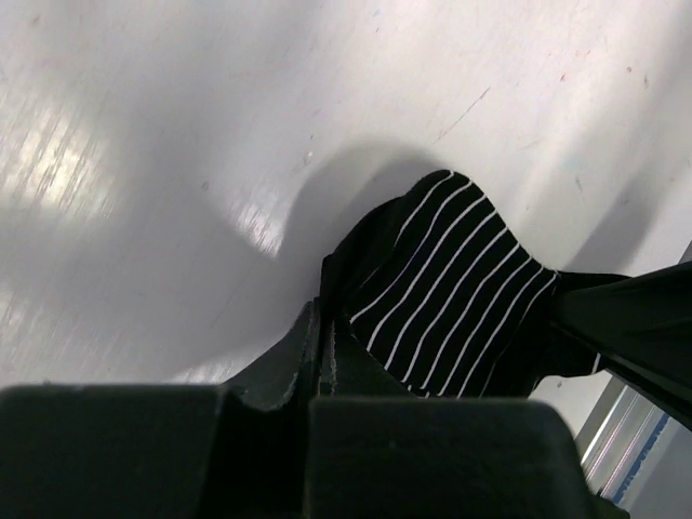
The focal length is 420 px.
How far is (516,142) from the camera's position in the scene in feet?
0.580

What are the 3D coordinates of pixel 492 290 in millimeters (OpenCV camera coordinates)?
(66, 12, 187)

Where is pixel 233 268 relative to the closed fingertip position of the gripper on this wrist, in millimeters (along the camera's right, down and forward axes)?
(-31, -16, -9)

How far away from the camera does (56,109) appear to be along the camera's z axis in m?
0.108

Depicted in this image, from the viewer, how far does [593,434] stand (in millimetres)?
269

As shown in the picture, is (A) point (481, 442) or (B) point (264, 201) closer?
(A) point (481, 442)

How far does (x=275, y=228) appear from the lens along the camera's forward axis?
5.61 inches

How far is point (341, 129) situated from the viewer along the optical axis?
0.143m

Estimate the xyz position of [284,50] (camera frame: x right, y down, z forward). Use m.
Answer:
(-0.018, -0.065, 0.128)

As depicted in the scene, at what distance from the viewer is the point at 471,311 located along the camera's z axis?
7.24 inches

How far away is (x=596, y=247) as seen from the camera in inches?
8.62

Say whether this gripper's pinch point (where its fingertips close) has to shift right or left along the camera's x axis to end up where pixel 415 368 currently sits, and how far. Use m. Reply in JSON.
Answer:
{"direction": "right", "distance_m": 0.036}

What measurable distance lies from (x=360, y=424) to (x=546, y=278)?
19.6 centimetres

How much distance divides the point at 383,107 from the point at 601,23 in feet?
0.369

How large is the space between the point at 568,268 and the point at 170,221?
0.618 ft

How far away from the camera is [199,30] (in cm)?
11.7

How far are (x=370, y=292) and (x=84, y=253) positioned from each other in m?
0.094

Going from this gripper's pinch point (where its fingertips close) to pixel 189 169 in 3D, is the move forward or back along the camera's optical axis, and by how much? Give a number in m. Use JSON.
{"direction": "back", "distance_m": 0.023}

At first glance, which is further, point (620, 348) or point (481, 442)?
point (620, 348)

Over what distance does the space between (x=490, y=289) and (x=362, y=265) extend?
0.067 metres

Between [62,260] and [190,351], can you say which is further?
[190,351]

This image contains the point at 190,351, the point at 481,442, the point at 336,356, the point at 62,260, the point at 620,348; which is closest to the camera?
the point at 481,442

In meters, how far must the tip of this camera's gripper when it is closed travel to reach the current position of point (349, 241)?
0.026

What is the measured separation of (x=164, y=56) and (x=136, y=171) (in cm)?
3.3

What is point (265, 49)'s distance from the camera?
126 millimetres

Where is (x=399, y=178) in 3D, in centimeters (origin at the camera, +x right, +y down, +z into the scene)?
(2.0, -3.1, 15.8)

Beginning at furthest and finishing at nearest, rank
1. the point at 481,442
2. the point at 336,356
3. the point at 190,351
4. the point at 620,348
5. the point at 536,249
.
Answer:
the point at 536,249 > the point at 620,348 > the point at 190,351 > the point at 336,356 > the point at 481,442
